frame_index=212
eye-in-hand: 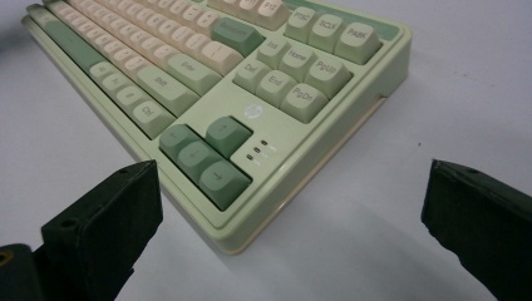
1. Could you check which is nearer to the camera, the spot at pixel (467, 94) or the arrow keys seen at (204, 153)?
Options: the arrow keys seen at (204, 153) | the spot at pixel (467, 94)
the arrow keys seen at (204, 153)
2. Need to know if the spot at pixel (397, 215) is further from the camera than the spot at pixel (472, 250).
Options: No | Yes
Yes
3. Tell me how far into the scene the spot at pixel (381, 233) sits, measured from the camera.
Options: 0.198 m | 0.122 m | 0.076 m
0.122 m
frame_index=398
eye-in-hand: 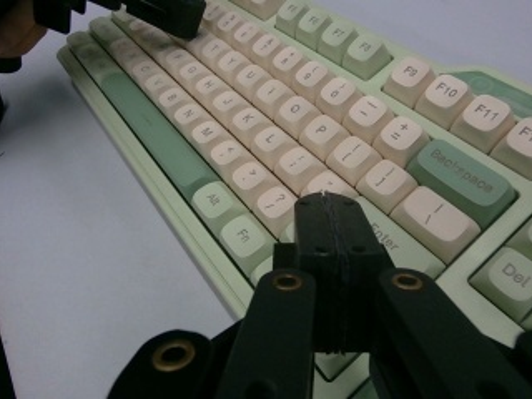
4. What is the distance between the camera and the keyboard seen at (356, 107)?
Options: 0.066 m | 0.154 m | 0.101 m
0.154 m
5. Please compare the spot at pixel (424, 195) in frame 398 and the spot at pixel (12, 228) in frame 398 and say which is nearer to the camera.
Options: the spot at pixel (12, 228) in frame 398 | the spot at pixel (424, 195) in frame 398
the spot at pixel (424, 195) in frame 398
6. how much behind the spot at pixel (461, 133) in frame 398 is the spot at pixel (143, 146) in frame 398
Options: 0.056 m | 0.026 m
0.056 m
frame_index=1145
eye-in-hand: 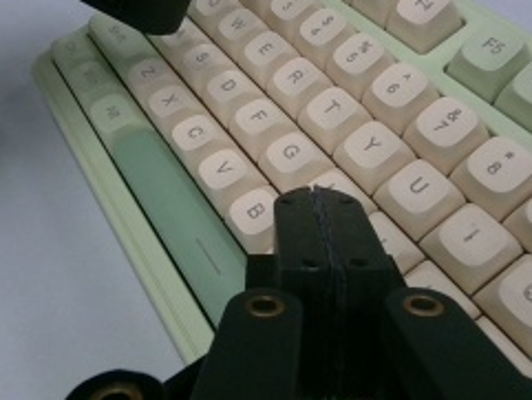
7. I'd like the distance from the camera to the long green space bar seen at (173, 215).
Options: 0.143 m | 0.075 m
0.143 m
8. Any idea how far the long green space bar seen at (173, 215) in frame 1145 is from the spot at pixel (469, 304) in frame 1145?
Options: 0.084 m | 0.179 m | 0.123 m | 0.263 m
0.084 m
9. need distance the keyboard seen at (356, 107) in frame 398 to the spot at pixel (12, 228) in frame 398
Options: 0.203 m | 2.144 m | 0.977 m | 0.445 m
0.203 m
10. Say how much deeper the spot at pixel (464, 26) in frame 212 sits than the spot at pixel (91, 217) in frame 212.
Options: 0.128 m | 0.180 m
0.128 m
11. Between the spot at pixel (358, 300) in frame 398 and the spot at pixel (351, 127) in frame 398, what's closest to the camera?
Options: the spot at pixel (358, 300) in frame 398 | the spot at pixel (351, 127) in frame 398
the spot at pixel (358, 300) in frame 398
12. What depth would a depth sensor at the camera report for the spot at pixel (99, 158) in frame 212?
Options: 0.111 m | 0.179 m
0.179 m
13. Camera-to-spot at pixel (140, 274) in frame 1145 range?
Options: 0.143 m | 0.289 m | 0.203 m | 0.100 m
0.143 m
